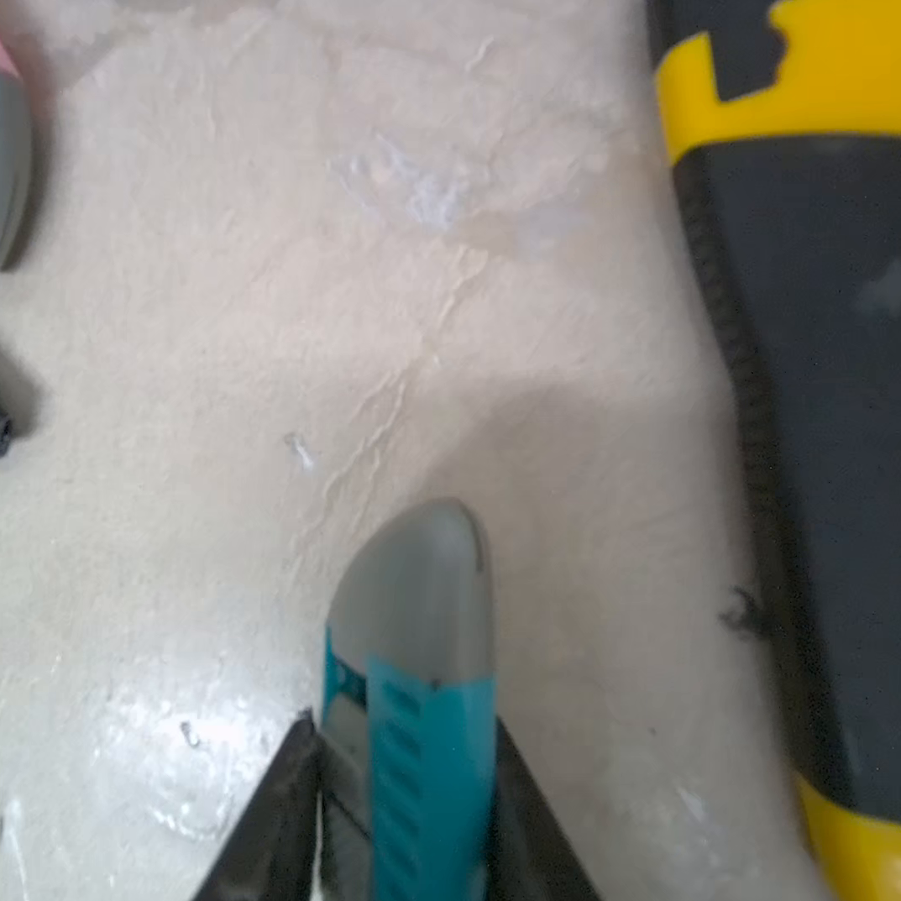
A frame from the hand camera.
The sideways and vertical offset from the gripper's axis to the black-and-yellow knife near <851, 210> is 6 cm right and 8 cm up.
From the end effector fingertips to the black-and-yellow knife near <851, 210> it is 10 cm.
